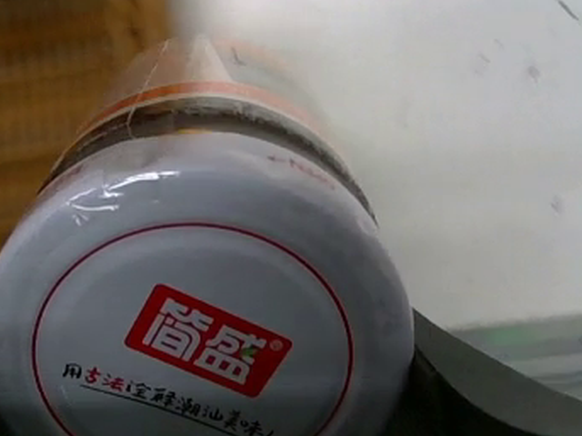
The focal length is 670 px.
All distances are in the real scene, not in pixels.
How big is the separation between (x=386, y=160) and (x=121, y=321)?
0.196 m

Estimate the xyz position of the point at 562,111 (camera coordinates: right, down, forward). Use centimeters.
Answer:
(10.7, -4.2, 27.1)

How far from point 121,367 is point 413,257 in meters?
0.205

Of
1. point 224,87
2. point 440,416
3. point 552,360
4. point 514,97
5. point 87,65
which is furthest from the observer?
point 552,360

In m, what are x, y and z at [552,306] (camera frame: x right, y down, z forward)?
(0.111, 0.038, 0.292)

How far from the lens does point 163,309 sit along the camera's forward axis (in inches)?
3.47

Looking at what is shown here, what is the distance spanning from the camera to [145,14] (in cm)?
19.1

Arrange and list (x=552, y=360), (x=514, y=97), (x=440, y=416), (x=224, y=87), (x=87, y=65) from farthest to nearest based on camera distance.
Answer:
(x=552, y=360), (x=514, y=97), (x=87, y=65), (x=224, y=87), (x=440, y=416)

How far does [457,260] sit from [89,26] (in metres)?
0.175

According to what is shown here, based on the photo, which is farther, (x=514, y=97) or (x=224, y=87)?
(x=514, y=97)

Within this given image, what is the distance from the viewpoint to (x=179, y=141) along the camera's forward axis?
0.087 metres

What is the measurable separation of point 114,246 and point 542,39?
228 millimetres

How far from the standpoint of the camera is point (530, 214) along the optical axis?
0.281 meters

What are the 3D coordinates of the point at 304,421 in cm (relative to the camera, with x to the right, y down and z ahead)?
(0.2, 3.0, 9.7)

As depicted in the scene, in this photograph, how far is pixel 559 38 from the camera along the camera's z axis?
264 millimetres

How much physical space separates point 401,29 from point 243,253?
19.5cm

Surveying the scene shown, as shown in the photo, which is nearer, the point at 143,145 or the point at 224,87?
the point at 143,145

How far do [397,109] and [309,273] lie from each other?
18.9 centimetres

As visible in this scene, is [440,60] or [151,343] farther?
[440,60]

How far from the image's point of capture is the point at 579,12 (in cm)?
26.2

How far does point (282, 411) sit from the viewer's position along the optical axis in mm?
96

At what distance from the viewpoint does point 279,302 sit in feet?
0.293

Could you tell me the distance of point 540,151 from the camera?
275mm
